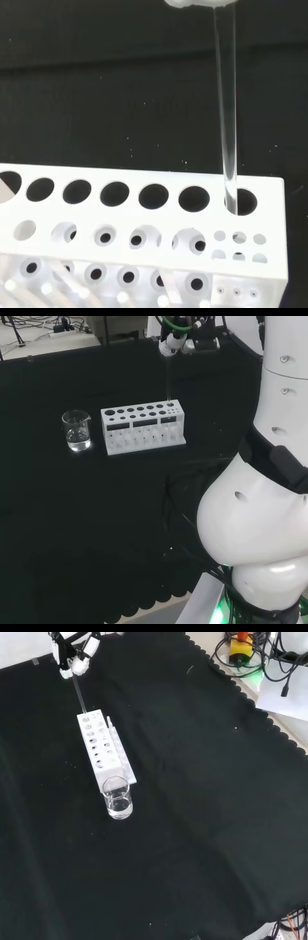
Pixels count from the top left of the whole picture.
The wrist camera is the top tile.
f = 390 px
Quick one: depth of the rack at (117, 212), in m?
0.275 metres

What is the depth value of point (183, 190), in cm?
28.3 centimetres

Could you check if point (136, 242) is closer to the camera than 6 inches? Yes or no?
no

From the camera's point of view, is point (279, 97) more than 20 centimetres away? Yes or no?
yes

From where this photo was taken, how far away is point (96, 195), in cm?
28.5 centimetres

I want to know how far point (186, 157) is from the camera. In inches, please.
15.9 inches

